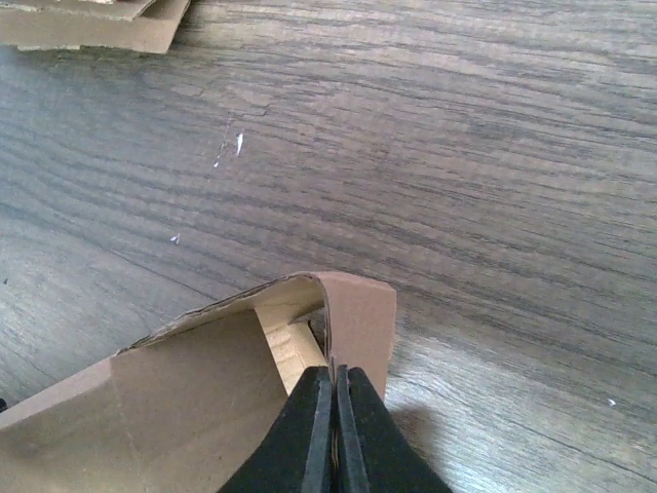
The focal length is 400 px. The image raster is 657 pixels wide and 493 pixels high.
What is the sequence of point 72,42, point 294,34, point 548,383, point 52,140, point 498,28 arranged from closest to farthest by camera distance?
point 548,383, point 498,28, point 294,34, point 72,42, point 52,140

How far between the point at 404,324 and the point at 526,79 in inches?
4.67

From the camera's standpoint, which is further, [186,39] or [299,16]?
[186,39]

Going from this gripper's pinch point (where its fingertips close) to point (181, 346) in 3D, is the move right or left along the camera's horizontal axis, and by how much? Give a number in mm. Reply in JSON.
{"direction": "left", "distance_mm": 58}

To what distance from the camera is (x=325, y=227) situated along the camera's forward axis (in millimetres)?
195

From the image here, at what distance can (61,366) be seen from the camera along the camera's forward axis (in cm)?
24.0

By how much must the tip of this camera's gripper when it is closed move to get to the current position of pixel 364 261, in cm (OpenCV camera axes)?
(1.6, -2.7, 9.2)

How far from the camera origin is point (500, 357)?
6.46 inches

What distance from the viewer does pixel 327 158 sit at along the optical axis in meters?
0.198

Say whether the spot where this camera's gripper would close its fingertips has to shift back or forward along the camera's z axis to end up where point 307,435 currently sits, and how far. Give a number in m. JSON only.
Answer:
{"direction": "back", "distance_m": 0.032}

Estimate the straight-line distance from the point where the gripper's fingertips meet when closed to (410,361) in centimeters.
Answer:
8.9

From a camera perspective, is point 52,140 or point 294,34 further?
point 52,140

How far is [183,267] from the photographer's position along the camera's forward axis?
0.719ft

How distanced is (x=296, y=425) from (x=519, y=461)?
13.6 centimetres

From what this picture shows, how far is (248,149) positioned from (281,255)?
2.39 inches

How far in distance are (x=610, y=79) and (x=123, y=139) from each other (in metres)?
0.253

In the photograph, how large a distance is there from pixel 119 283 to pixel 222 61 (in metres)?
0.141

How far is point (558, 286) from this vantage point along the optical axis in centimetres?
16.0

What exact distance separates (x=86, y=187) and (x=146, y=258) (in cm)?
6.8

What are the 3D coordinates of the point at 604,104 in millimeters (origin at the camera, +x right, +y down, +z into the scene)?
(113, -58, 161)

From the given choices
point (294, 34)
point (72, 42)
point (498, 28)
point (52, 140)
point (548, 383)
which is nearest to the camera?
point (548, 383)

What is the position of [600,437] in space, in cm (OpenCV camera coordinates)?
(10.4, 7.2, 15.0)

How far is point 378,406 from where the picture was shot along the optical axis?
72 mm

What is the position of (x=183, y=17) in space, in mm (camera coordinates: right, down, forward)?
(-86, -137, 238)

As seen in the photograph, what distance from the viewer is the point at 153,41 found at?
222mm

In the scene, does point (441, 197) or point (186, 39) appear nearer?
point (441, 197)

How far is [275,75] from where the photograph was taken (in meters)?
0.213
